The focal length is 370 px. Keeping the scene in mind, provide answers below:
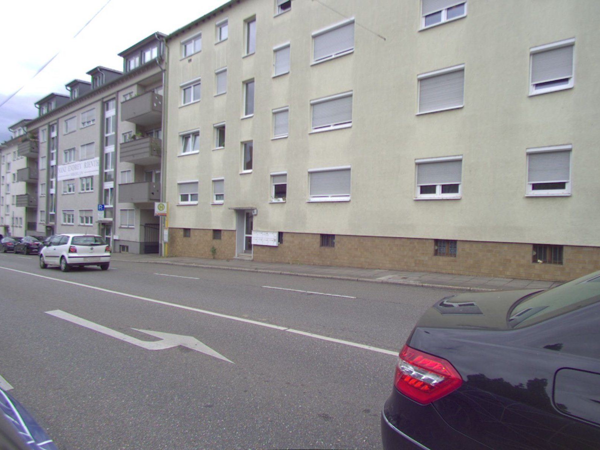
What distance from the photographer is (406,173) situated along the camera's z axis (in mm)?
13248

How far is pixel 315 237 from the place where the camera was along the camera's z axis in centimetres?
1594

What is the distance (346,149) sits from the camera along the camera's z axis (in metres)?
14.9

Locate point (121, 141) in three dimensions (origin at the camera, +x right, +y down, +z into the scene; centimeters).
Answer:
(-1323, -604, 2823)

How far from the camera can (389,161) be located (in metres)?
13.7

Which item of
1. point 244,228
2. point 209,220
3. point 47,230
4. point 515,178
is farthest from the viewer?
point 47,230

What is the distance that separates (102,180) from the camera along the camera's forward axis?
99.7 feet

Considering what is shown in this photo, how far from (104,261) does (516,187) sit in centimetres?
1432

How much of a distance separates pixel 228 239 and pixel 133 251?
34.6 ft

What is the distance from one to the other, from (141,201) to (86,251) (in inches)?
423

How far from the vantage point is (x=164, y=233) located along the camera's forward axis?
76.6ft

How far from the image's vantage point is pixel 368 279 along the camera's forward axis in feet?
38.8

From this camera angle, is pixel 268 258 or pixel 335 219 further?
pixel 268 258

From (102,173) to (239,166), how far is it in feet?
55.3

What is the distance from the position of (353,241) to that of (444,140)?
16.2 ft

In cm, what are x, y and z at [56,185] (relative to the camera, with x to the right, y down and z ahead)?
(-2341, -376, 3681)

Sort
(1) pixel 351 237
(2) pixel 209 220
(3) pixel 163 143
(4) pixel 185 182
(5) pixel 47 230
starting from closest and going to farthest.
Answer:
(1) pixel 351 237, (2) pixel 209 220, (4) pixel 185 182, (3) pixel 163 143, (5) pixel 47 230

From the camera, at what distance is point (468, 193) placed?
1184 cm

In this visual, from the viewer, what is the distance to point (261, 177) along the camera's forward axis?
18141 millimetres

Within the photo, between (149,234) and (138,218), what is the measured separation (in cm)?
132

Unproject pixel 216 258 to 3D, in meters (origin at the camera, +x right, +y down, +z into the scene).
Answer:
(-4.49, 1.75, 20.37)

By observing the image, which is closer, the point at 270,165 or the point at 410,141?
the point at 410,141

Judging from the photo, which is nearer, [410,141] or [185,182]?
[410,141]
